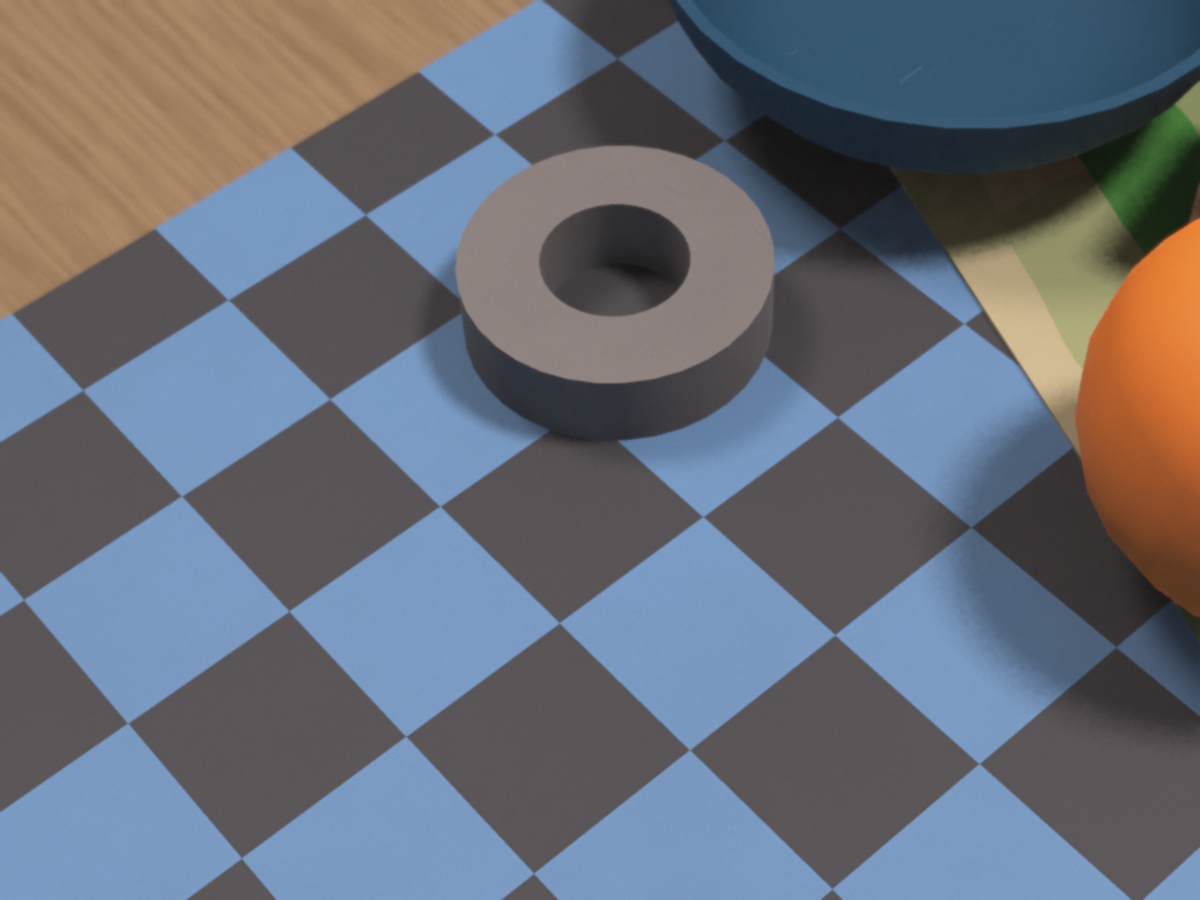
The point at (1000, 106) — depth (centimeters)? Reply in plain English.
I'd say 49.8 centimeters.

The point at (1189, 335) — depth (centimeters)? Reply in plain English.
I'd say 37.1 centimeters.

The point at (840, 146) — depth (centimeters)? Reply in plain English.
I'd say 46.2 centimeters.

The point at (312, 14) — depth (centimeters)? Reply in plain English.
I'd say 190.2 centimeters.

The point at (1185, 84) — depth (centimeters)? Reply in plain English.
I'd say 45.4 centimeters.

